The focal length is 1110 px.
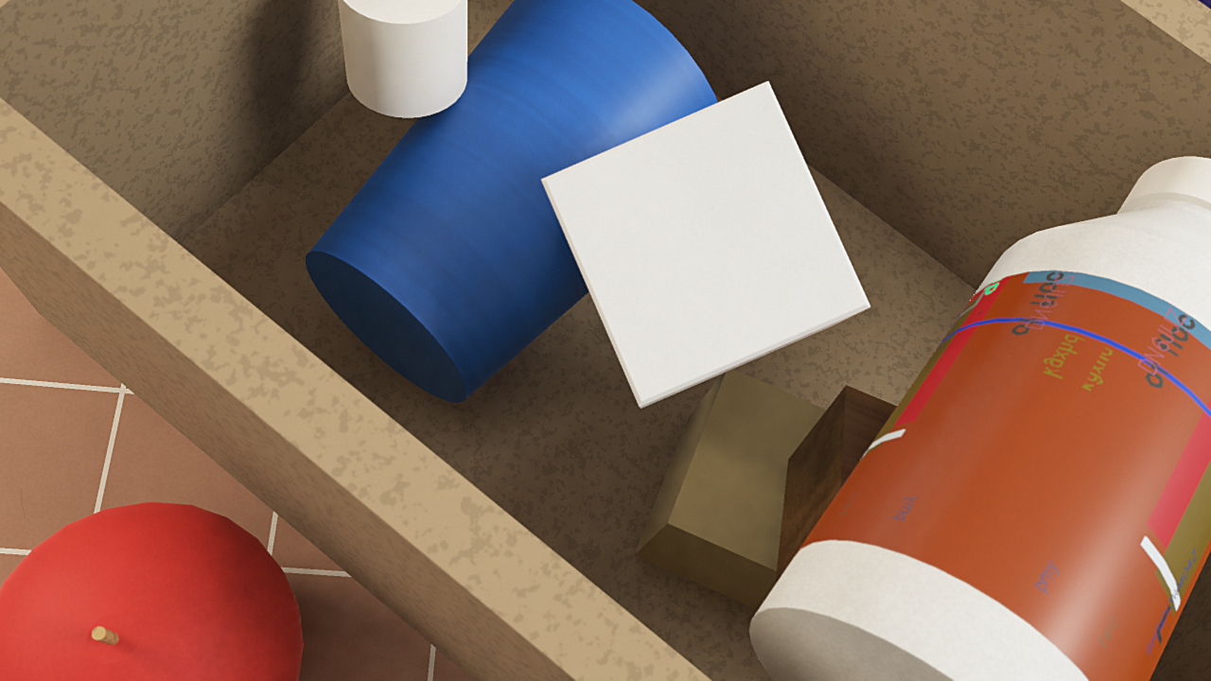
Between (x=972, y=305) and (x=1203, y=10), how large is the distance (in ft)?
0.288

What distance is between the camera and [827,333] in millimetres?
334

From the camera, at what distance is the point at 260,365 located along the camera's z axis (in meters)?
0.183

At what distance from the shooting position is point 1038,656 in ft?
0.560

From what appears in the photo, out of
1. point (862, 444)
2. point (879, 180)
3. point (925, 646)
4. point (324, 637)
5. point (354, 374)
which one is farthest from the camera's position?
point (879, 180)

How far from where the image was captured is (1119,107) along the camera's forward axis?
0.263 metres

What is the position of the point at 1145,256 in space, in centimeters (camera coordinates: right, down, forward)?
(10.3, -1.6, 21.1)

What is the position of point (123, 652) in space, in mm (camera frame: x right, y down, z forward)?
(-95, 61, 218)

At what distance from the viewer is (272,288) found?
31.1cm

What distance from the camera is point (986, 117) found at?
0.292m

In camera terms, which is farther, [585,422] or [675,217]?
[585,422]

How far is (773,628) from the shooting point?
19.8 centimetres

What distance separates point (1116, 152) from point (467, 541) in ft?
0.633

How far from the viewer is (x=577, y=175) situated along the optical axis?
21.6 cm

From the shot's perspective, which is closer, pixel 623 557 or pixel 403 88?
pixel 403 88

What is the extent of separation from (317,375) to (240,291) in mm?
138

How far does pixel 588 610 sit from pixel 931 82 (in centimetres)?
18.5
